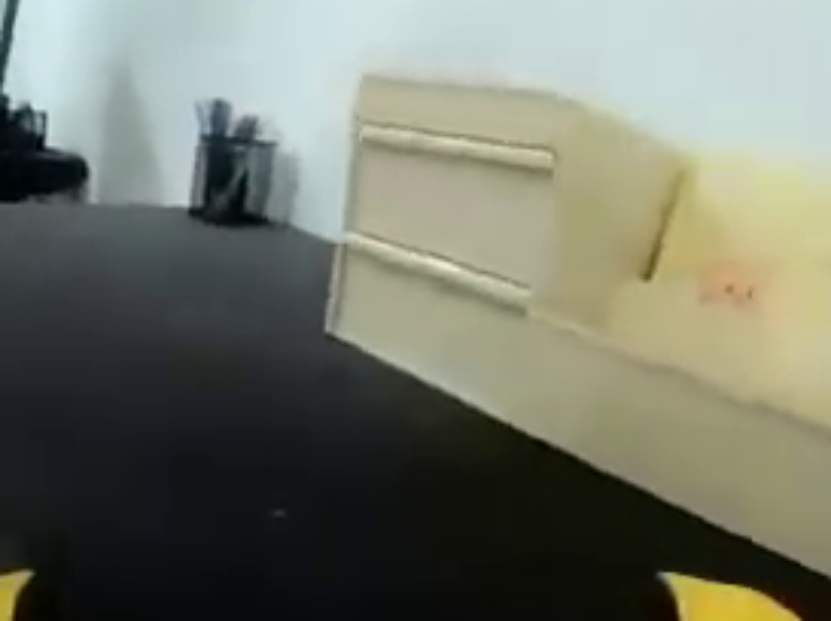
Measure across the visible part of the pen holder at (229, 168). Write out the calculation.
Physical span ≈ 8.9 cm
Edge pixels: (192, 176), (268, 185)
Apparent span = √((268 - 192)² + (185 - 176)²) = 77 px
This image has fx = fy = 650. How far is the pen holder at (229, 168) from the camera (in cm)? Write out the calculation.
Depth = focal length × physical span / apparent span = 650 × 8.9 / 77 = 75.1 cm
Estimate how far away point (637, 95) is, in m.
0.430
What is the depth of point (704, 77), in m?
0.386
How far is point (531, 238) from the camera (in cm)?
27.0
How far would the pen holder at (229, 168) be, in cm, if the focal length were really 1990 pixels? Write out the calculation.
Depth = focal length × physical span / apparent span = 1990 × 8.9 / 77 = 230.0 cm
